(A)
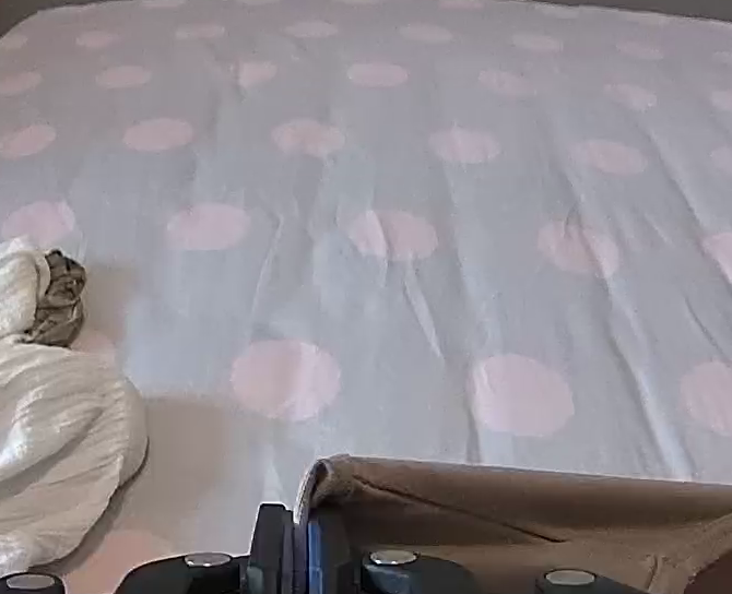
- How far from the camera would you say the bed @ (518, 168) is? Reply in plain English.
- It's about 74.7 centimetres away.
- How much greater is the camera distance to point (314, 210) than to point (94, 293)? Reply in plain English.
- That's about 8.9 centimetres.
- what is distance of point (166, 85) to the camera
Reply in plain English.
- Looks like 89.6 centimetres.
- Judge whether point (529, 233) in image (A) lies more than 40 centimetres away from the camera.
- Yes
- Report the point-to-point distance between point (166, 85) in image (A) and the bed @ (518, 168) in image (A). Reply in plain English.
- Somewhere around 41.7 centimetres.
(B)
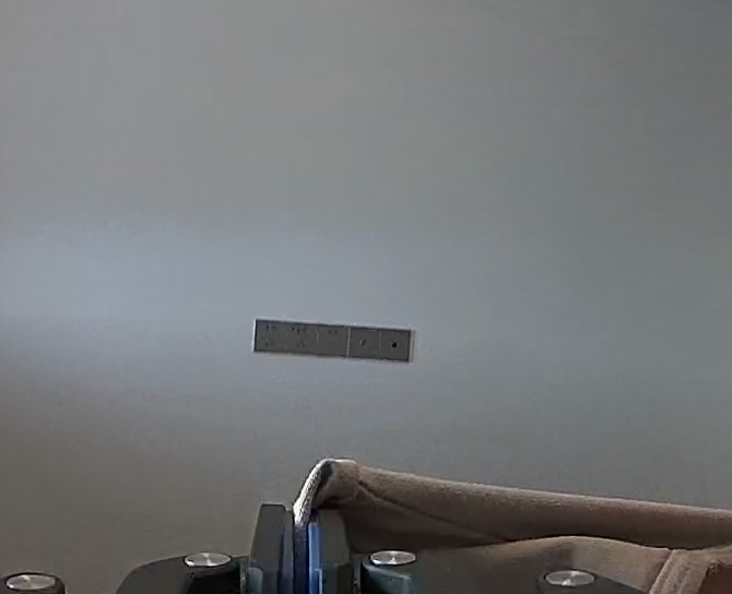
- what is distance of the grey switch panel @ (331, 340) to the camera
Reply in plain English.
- Around 217.0 centimetres.
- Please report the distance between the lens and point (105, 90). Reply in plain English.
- 210.6 centimetres from the camera.
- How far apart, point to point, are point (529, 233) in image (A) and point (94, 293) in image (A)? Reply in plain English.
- Around 34.9 centimetres, point to point.
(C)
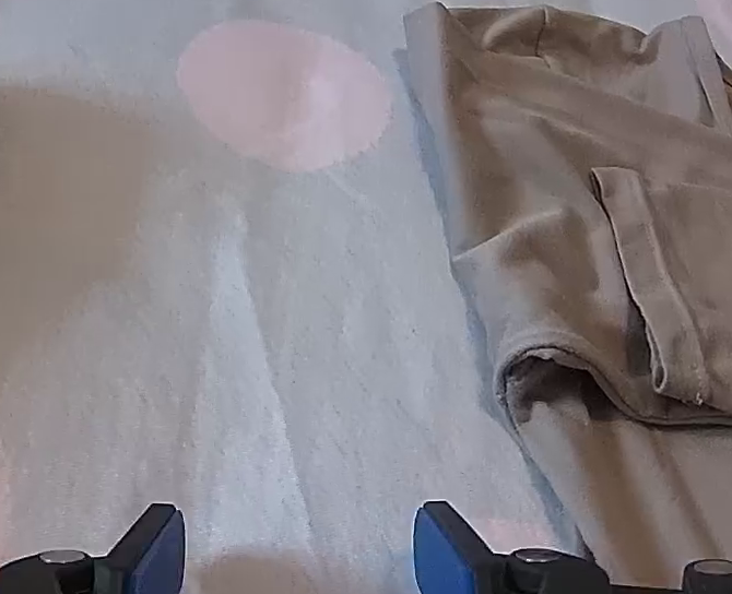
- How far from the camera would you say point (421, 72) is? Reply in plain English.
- Somewhere near 25.8 centimetres.
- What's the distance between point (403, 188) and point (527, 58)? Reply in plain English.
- That's roughly 8.5 centimetres.
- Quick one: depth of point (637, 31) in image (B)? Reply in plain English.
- 240.8 centimetres from the camera.
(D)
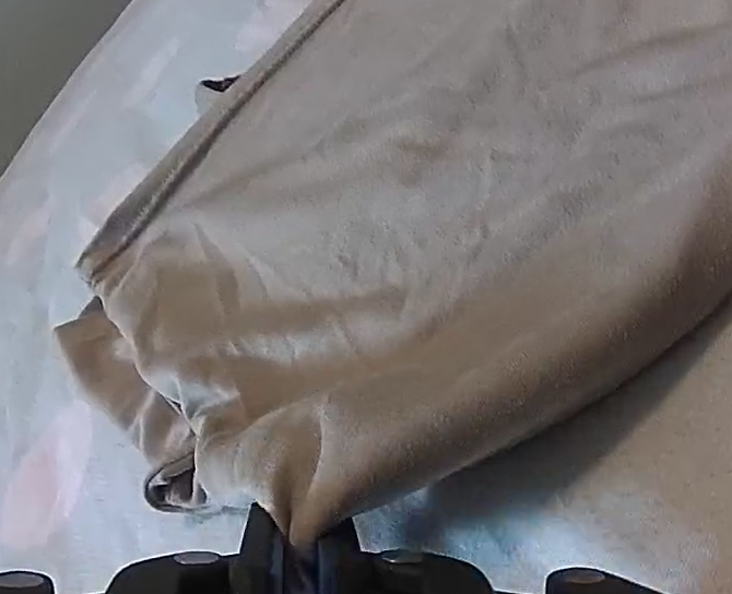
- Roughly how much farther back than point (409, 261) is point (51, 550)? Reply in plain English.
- That's about 8.3 centimetres.
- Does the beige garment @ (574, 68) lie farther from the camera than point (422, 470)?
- Yes
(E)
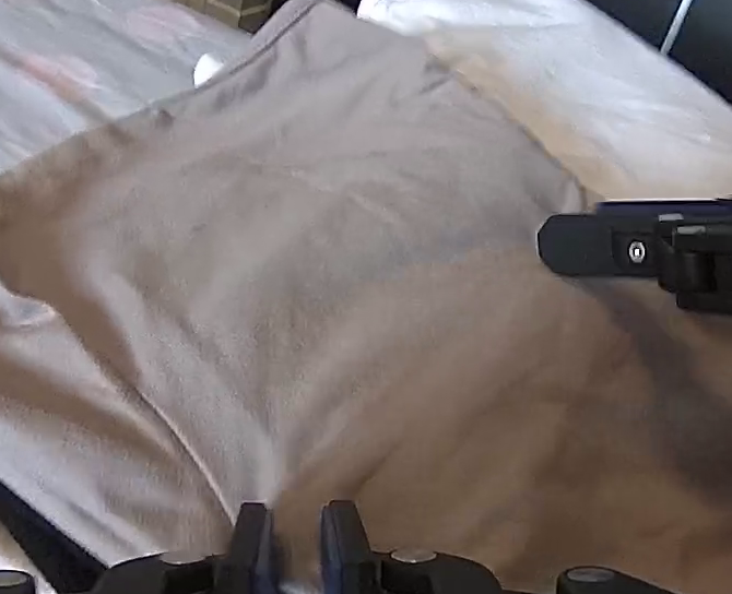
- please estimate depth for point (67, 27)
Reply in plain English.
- It's 61.8 centimetres away.
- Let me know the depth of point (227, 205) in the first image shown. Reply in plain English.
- It's about 68.1 centimetres away.
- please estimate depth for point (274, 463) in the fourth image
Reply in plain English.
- Looks like 15.4 centimetres.
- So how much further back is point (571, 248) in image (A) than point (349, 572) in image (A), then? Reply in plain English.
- Point (571, 248) in image (A) is farther by 53.2 centimetres.
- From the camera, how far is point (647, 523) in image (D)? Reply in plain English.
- I'd say 12.3 centimetres.
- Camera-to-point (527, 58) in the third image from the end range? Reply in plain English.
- Close to 28.6 centimetres.
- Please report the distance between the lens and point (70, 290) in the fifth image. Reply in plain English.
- It's about 17.7 centimetres away.
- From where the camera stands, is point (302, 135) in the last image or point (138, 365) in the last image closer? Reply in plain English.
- It looks like point (138, 365) in the last image is nearer.
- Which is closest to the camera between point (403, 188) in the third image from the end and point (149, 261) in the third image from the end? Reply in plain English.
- Point (149, 261) in the third image from the end is the nearer one.
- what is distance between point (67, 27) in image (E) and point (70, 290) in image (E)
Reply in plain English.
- 52.6 centimetres or so.
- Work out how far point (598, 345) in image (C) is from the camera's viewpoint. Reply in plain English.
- The camera is 21.0 centimetres from point (598, 345) in image (C).
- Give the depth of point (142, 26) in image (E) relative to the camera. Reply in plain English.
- Looks like 64.9 centimetres.
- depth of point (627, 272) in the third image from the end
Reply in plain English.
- Depth: 23.1 centimetres.
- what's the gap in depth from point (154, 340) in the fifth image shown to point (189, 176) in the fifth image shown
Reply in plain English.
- About 4.8 centimetres further away.
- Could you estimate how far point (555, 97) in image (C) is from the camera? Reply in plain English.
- Point (555, 97) in image (C) sits about 27.1 centimetres away.
